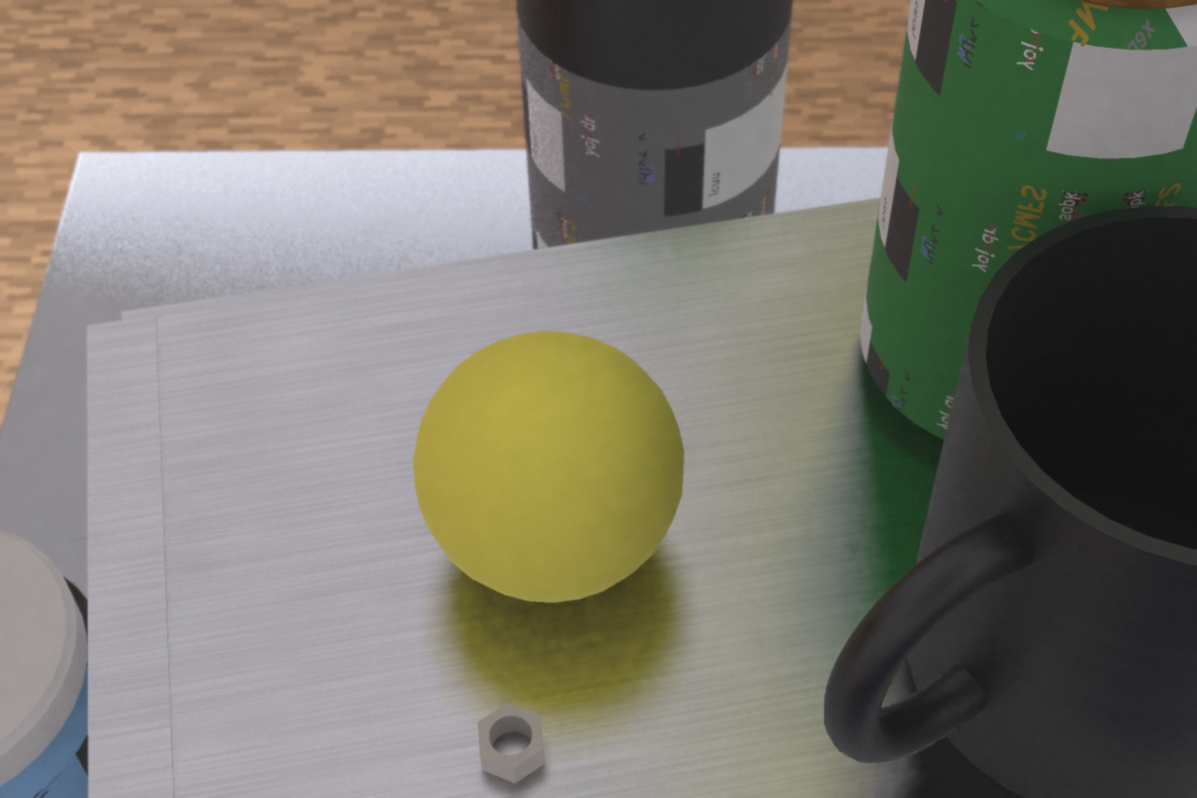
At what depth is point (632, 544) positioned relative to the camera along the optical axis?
341 millimetres

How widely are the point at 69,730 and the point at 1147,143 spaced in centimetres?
28.7

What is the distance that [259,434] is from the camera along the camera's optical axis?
40.0 centimetres

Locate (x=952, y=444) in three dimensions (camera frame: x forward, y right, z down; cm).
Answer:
(30.8, 6.4, 0.8)

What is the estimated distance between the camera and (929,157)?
33.8 cm

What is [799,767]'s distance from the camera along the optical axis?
1.130 feet

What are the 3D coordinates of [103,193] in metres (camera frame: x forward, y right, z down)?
(0.714, -0.207, -0.086)

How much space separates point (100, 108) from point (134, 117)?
39 mm

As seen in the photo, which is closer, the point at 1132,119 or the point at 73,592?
the point at 1132,119

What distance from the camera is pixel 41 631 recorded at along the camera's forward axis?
16.55 inches

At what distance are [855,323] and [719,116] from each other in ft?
0.438

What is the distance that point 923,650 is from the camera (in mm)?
345

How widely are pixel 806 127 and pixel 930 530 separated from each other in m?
1.420

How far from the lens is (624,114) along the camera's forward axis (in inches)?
20.65

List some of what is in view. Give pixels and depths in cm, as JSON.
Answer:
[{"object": "ball", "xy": [548, 466], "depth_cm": 32.9}]

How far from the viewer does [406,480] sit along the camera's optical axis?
391 mm

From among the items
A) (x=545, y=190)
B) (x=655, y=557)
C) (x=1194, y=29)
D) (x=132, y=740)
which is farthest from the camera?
(x=545, y=190)

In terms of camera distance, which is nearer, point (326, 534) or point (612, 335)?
point (326, 534)
